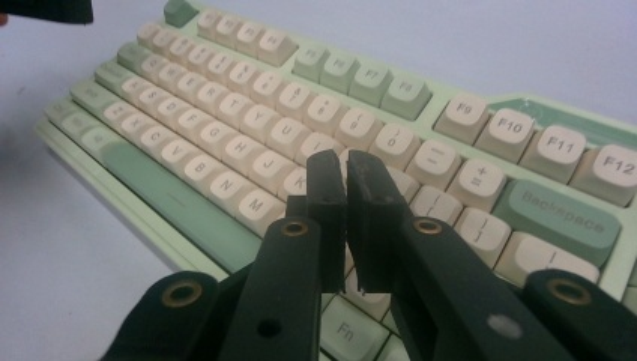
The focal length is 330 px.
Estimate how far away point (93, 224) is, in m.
0.18
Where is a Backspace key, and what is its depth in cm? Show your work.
Location: (558, 211)
Edges: (548, 239), (568, 197)
Size in the image = √((568 - 548)² + (239 - 197)²) = 47 px
Real size ≈ 1.7 cm
Distance = focal length × real size / size in the image = 330 × 1.7 / 47 = 11.9 cm
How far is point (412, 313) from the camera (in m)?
0.07
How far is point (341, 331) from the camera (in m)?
0.11
